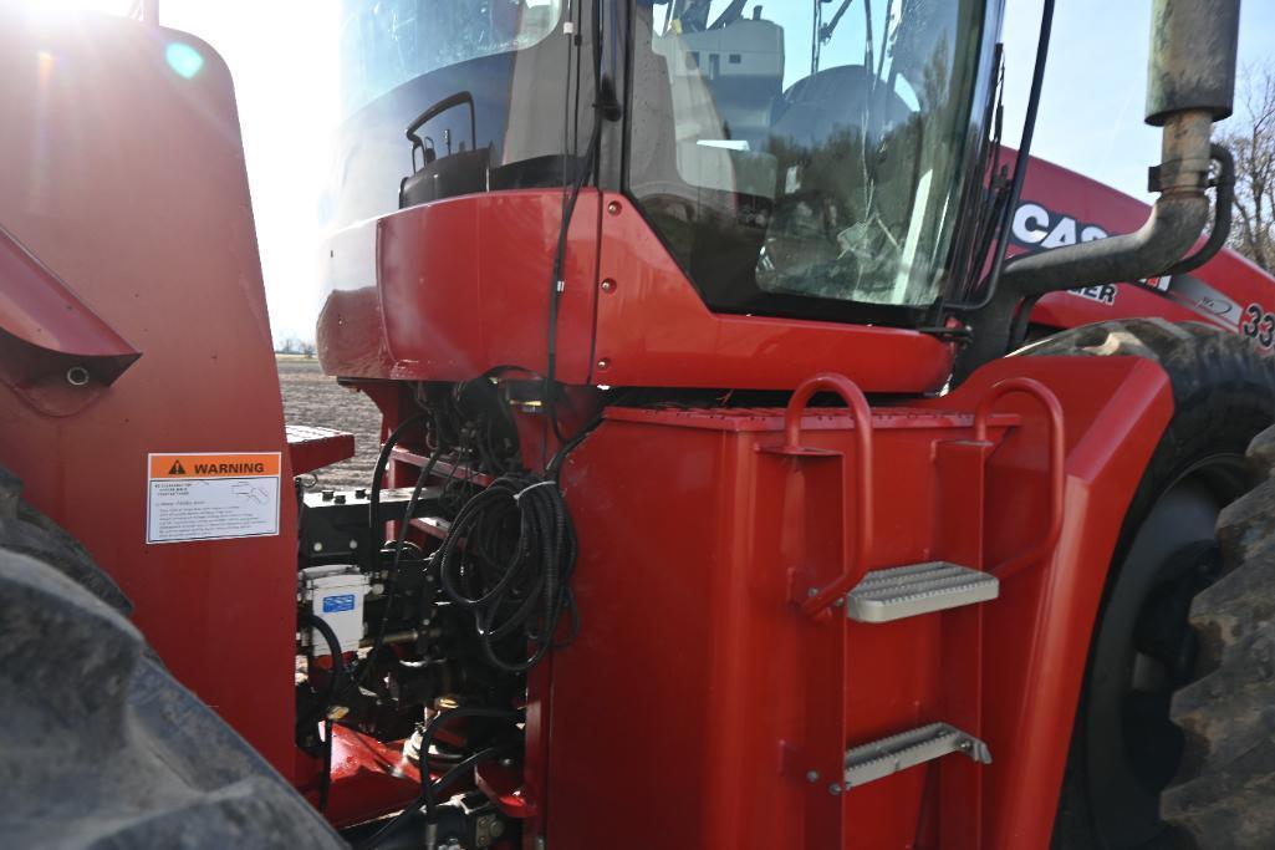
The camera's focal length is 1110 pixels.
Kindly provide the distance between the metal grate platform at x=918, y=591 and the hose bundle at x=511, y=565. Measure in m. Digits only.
0.89

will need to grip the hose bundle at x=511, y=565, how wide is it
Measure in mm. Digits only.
310

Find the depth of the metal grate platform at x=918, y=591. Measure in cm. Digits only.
226

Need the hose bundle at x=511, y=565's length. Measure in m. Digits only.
0.46

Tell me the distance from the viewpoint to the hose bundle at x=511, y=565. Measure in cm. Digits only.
250

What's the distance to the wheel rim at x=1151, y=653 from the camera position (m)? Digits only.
2.71

